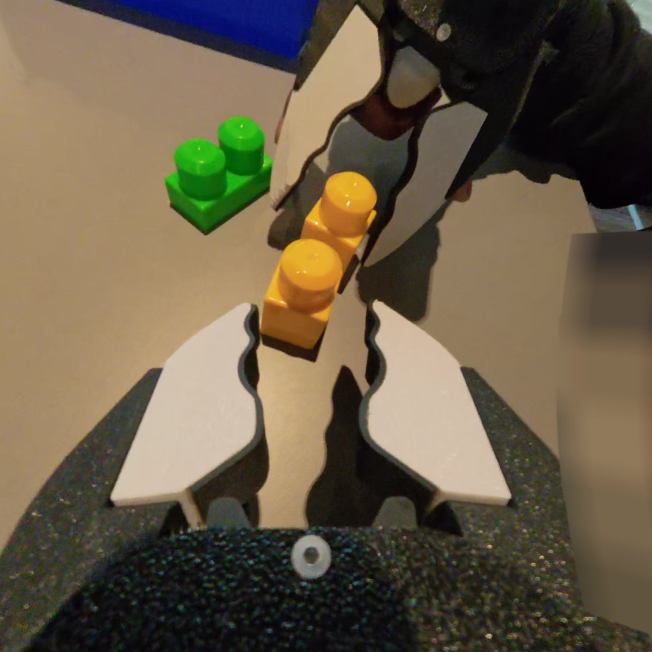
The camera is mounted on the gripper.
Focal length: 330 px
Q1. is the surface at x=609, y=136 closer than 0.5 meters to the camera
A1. yes

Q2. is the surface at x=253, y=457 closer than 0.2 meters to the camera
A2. yes

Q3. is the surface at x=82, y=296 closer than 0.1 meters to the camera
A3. no

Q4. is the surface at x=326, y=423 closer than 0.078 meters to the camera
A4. no

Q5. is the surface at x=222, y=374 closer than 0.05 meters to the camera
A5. no

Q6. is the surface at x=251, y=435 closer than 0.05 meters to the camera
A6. no

